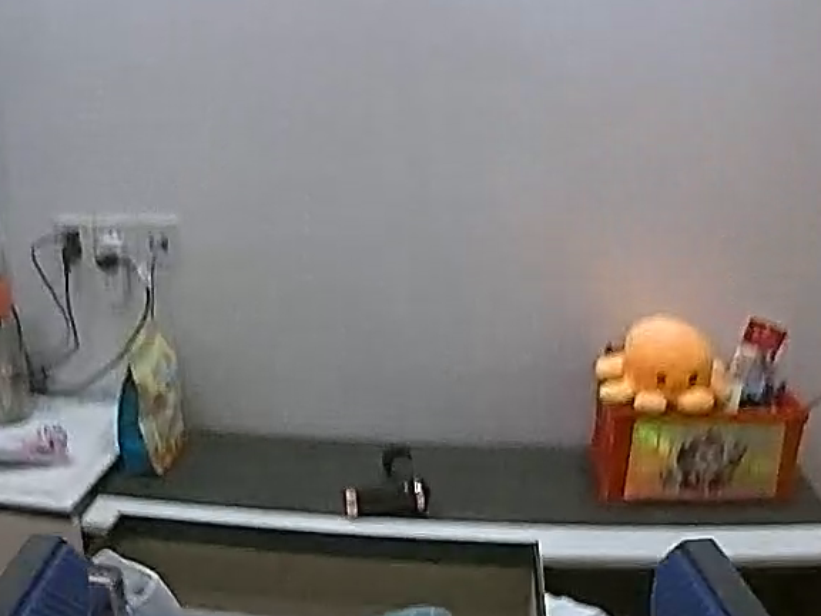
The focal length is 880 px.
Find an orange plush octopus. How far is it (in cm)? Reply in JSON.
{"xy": [664, 365], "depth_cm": 126.4}
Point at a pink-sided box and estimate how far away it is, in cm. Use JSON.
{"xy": [292, 591], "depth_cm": 55.3}
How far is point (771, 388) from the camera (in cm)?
134.4
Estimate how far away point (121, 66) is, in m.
1.437
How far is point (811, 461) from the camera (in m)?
1.482
